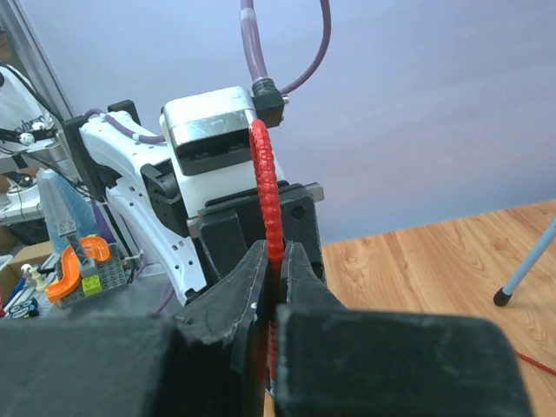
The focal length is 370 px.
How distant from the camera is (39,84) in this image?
66.0 centimetres

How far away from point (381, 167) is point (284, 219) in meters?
0.597

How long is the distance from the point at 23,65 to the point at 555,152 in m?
1.014

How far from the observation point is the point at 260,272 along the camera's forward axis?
4.20 inches

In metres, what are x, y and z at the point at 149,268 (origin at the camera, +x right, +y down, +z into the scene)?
(-0.283, 0.134, 0.834)

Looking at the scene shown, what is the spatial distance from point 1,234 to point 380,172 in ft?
10.116

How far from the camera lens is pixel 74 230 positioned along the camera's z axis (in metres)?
0.772

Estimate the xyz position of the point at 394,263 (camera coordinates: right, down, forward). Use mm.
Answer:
(215, 101, 677)

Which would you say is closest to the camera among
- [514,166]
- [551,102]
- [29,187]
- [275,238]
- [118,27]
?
[275,238]

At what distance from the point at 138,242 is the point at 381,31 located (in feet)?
2.130

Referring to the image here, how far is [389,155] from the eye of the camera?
737mm

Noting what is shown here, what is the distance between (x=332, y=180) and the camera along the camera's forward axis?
0.763m

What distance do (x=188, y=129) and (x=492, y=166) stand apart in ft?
2.469

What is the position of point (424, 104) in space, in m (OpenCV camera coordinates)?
(0.275, -0.195, 0.689)

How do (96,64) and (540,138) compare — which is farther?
(540,138)

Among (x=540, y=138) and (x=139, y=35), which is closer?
(x=139, y=35)

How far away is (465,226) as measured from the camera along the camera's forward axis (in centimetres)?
72.3

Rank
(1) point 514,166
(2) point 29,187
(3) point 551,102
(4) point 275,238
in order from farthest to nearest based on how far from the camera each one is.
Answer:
(2) point 29,187
(1) point 514,166
(3) point 551,102
(4) point 275,238

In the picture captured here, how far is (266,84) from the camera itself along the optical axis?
0.194m

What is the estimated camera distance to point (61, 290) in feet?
2.488

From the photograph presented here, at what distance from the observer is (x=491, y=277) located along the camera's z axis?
1.950 ft

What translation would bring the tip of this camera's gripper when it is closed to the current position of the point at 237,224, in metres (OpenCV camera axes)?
(-0.019, -0.009, 0.041)

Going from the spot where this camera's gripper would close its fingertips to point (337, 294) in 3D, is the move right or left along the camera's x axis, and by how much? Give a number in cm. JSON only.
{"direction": "right", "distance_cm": 10.5}

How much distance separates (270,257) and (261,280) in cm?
2.1

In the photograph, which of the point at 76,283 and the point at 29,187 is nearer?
the point at 76,283

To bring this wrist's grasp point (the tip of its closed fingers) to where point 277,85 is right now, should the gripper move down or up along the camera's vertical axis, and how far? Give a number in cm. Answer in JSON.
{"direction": "up", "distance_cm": 23.9}

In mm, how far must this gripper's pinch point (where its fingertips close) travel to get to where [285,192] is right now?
61
